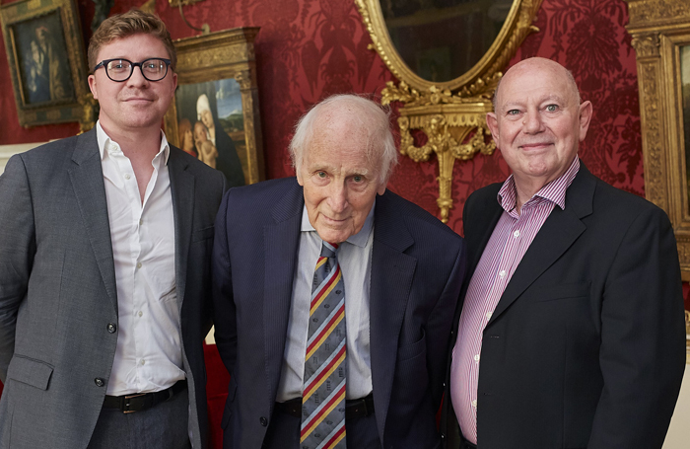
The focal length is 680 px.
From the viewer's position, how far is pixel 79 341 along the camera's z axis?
190 centimetres

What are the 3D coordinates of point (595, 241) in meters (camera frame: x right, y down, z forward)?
(0.64, 0.04, 1.73)

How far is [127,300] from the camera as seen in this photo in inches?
77.1

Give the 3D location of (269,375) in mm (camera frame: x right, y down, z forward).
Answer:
(-211, 423, 1904)

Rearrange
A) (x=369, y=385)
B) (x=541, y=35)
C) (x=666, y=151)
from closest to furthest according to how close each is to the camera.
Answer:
(x=369, y=385) → (x=666, y=151) → (x=541, y=35)

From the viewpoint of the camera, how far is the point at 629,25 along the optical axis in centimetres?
278

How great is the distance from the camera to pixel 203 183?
222 centimetres

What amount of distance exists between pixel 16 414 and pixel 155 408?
382mm

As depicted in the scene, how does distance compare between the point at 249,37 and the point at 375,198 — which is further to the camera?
the point at 249,37

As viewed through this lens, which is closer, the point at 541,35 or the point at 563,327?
the point at 563,327

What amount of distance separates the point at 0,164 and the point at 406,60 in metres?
2.22

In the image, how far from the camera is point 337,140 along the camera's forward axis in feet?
5.96

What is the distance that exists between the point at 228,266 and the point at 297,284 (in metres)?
0.26

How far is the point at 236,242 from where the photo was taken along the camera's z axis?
2.06 m

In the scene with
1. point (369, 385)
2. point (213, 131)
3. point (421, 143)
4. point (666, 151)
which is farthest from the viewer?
point (213, 131)

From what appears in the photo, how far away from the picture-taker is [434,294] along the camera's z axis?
2.02 m

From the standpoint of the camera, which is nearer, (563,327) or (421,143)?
(563,327)

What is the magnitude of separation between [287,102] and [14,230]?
9.97ft

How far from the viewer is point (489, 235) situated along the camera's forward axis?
2135 millimetres

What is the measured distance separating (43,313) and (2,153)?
6.31 feet

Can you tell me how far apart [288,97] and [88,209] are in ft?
9.70

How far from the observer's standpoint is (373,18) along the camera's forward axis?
3924mm

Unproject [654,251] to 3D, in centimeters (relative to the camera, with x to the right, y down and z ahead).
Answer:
(75, 6, 164)
